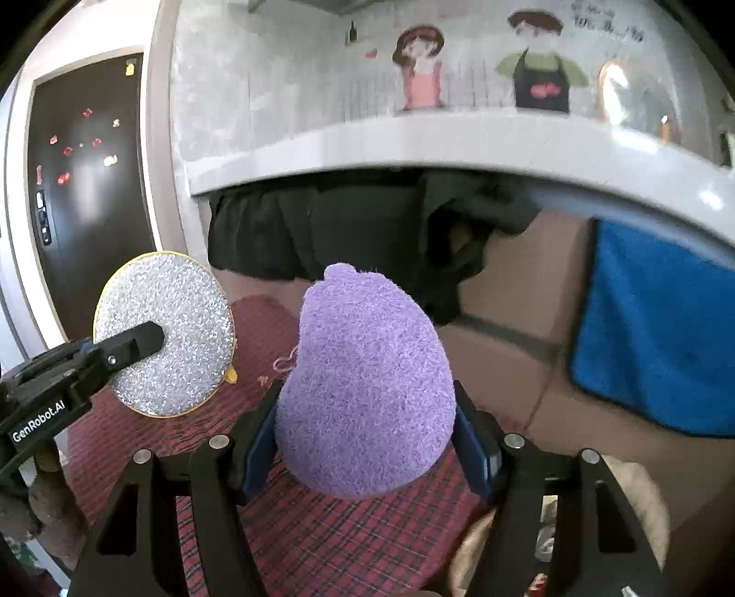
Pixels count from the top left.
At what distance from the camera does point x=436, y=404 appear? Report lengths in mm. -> About 96mm
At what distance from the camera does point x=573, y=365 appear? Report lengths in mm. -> About 227mm
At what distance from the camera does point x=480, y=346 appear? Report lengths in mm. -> About 316mm
